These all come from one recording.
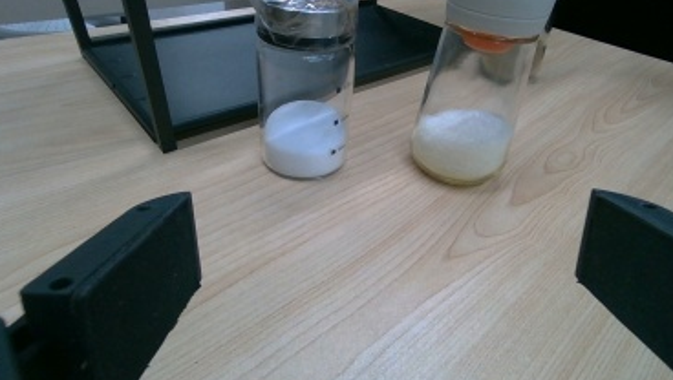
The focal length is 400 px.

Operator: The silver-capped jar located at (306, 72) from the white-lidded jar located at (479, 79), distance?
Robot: I'd say 10.0 centimetres.
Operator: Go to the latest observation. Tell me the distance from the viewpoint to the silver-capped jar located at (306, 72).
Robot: 21.8 centimetres, roughly.
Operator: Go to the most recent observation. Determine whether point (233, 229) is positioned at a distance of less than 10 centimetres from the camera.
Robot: No
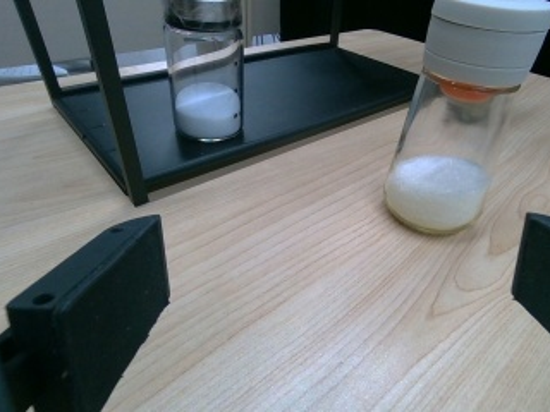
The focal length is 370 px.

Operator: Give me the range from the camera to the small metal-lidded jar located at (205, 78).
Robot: 29.2 centimetres.
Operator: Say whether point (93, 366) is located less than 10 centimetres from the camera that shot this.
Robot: Yes
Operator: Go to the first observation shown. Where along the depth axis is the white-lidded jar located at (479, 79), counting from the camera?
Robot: Close to 22.6 centimetres.
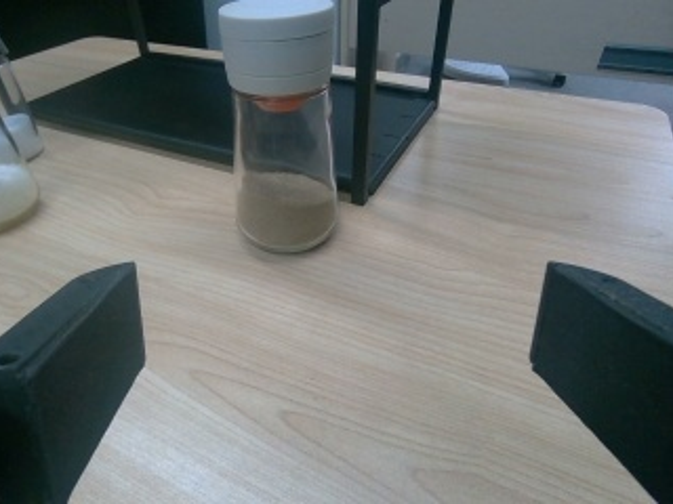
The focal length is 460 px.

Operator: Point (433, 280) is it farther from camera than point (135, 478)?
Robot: Yes
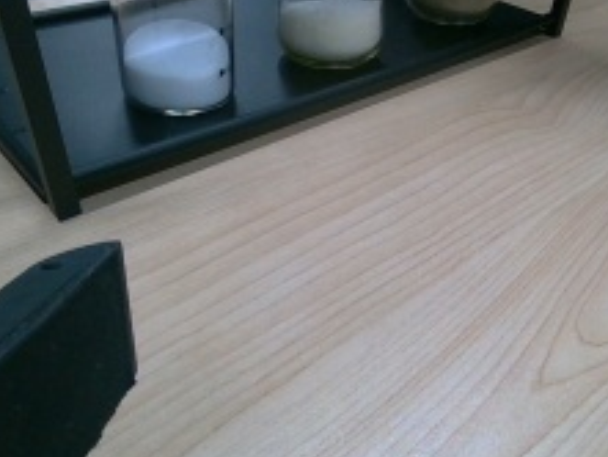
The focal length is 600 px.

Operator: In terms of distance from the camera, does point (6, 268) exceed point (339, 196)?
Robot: No
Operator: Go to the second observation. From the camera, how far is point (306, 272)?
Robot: Estimated at 21.3 centimetres.
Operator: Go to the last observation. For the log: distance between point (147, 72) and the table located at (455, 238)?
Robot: ~17.5 centimetres
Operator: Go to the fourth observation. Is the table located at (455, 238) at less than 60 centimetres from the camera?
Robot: Yes
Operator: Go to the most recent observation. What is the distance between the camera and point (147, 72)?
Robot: That's 30.7 centimetres.
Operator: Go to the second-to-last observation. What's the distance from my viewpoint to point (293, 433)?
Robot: Estimated at 20.0 centimetres.
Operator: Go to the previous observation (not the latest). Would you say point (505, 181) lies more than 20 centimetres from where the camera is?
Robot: Yes
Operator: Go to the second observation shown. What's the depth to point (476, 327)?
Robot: The camera is 18.6 centimetres from point (476, 327).
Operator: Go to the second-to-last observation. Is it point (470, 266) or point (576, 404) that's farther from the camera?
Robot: Point (470, 266) is farther.
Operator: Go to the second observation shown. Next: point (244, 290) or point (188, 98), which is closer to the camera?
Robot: That would be point (244, 290).
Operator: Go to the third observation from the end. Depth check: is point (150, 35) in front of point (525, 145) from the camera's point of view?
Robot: No
